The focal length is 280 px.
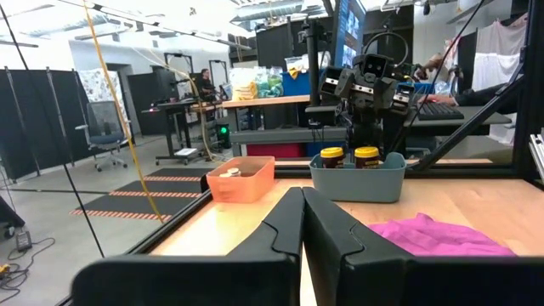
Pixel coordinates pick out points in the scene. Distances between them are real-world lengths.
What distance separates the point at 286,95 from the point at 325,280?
2.435m

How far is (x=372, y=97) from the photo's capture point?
0.565m

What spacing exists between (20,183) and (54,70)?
192.6 centimetres

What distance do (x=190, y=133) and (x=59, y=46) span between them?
270.7cm

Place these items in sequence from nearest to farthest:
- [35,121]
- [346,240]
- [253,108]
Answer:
[346,240] < [253,108] < [35,121]

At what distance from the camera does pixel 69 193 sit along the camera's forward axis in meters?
3.522

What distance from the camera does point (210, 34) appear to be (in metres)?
5.392

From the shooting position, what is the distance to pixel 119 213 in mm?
2742

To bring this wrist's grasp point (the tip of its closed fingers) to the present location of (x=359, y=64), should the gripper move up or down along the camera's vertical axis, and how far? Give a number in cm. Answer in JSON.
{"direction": "up", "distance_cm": 22.4}

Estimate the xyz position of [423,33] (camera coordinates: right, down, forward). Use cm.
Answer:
(254.8, -208.4, 465.3)

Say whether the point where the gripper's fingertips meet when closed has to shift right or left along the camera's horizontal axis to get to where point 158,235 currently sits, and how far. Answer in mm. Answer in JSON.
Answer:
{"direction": "left", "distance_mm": 224}

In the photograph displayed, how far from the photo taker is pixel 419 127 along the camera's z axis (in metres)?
1.103

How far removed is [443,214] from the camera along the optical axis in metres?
0.511

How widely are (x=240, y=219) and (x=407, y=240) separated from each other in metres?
0.316

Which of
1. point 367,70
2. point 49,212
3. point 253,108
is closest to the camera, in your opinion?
point 367,70

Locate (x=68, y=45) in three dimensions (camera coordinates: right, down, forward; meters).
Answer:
(-3.742, -2.004, 4.947)

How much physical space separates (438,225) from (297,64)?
2.226 metres

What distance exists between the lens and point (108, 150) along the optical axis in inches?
202.57

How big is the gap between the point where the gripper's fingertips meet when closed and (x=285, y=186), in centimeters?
62.8

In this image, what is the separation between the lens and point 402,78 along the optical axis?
585mm

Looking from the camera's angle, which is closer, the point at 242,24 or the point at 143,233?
the point at 143,233

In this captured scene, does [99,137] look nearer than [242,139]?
No

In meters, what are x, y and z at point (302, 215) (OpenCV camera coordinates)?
(0.008, 0.018, 0.083)

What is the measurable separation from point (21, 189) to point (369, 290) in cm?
523.9

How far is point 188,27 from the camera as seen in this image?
5206 mm

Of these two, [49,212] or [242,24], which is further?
[242,24]

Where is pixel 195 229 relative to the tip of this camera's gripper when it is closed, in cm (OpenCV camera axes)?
(-16.5, 12.6, 43.5)
